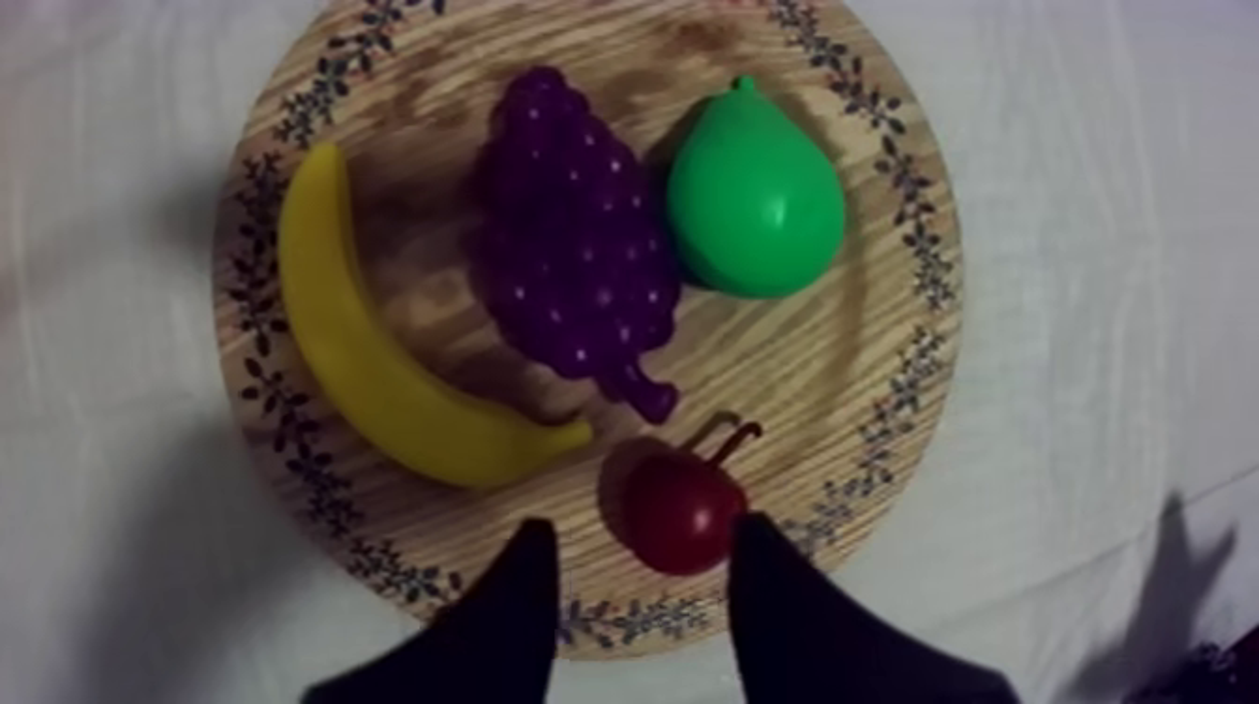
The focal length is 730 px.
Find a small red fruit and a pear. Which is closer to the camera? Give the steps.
Small red fruit: at (679, 510), depth ≈ 27.1 cm
Pear: at (754, 195), depth ≈ 24.5 cm
Depths: 24.5 < 27.1
Answer: pear
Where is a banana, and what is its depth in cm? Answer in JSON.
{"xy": [375, 356], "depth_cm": 25.1}
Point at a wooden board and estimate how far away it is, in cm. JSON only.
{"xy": [855, 403], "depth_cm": 31.1}
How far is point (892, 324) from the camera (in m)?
0.31
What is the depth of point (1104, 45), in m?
0.33
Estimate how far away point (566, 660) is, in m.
0.31
